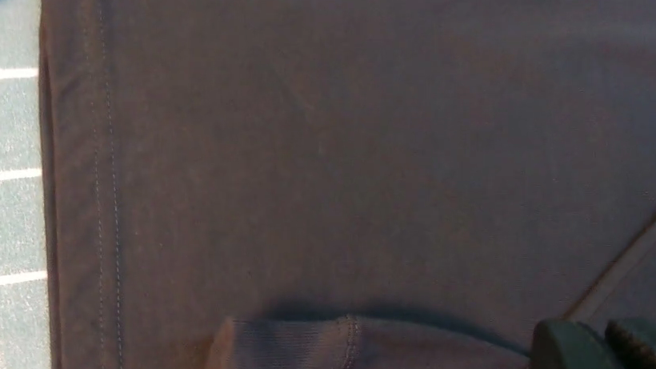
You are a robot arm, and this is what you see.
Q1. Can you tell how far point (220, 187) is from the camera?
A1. ~0.291 meters.

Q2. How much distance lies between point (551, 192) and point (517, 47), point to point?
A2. ~0.066 meters.

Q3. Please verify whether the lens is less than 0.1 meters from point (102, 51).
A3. No.

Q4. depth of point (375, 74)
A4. ~0.312 meters.

